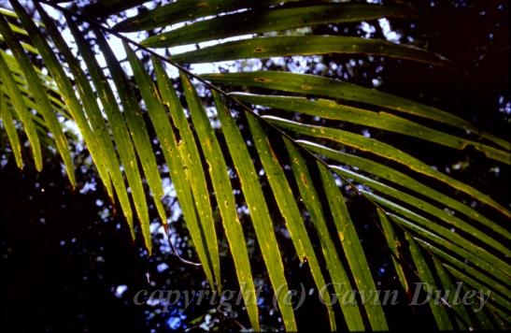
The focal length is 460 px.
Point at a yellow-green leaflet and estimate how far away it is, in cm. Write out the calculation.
Pixel: (347, 95)
Edge pixels: (201, 76), (509, 143)
Apparent span = sqrt((509 - 201)^2 + (143 - 76)^2) = 315 px
Actual span ≈ 44.0 cm
Distance from the camera = focal length * actual span / apparent span = 460 * 44.0 / 315 = 64.3 cm
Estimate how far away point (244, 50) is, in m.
0.645
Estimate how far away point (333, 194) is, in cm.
68.0
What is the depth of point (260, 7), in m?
0.619
